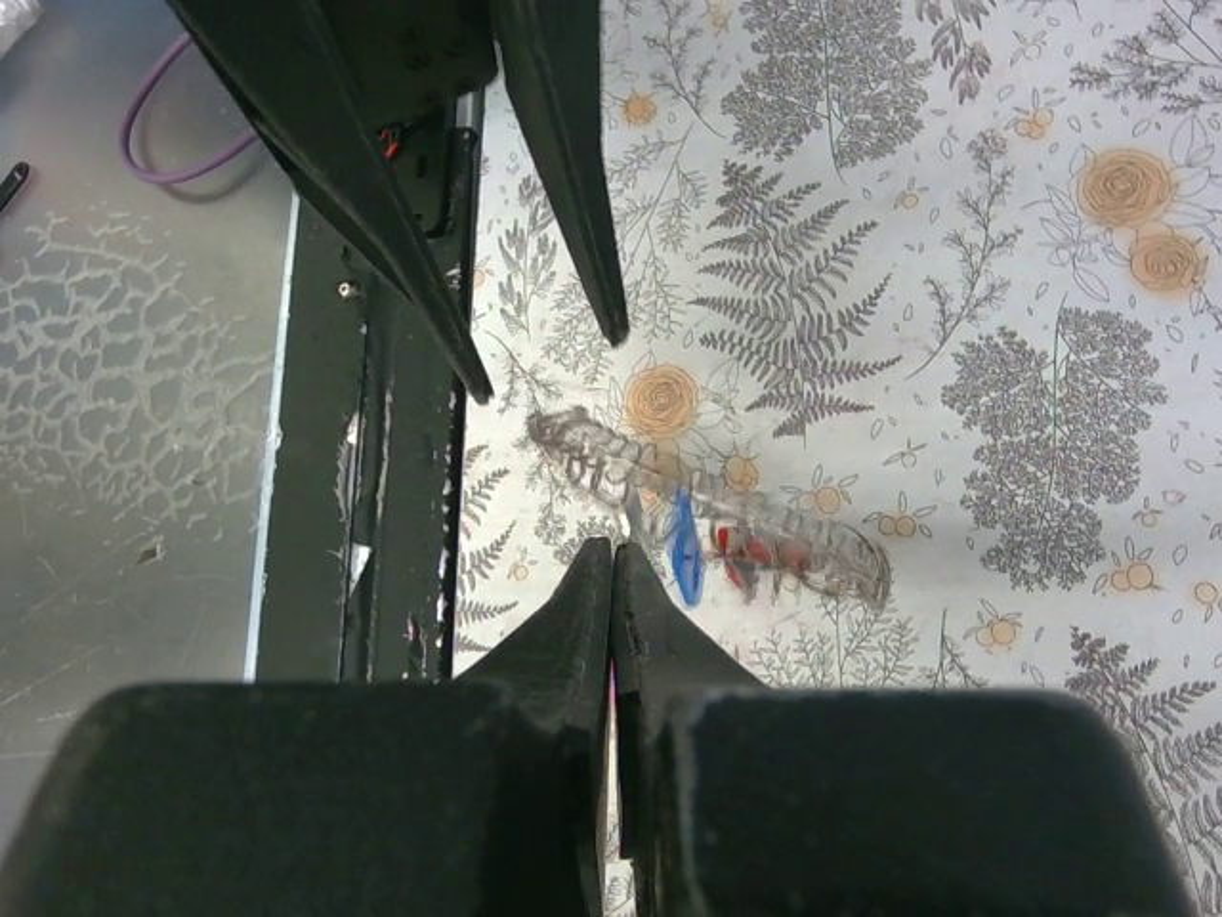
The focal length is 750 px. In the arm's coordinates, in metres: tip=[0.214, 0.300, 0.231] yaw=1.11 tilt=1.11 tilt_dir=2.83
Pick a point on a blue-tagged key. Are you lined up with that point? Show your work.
Blue-tagged key: pixel (684, 543)
Spot straight below the gripper: (754, 599)
Gap right in the image ≈ -0.033 m
Gap up in the image ≈ 0.028 m
Image right, in the arm's axes = (cos(yaw), sin(yaw)) = (cos(1.11), sin(1.11)) = (0.445, 0.896)
Image up, in the arm's axes = (-sin(yaw), cos(yaw)) = (-0.896, 0.445)
Move = gap right * image right + gap up * image up = -0.033 * (0.445, 0.896) + 0.028 * (-0.896, 0.445) = (-0.040, -0.017) m
New position = tip + move = (0.214, 0.300) + (-0.040, -0.017) = (0.174, 0.283) m
Distance to move = sqrt((-0.040)^2 + (-0.017)^2) = 0.043 m
Lined up (within 0.02 m)? 0.043 >= 0.02, so no
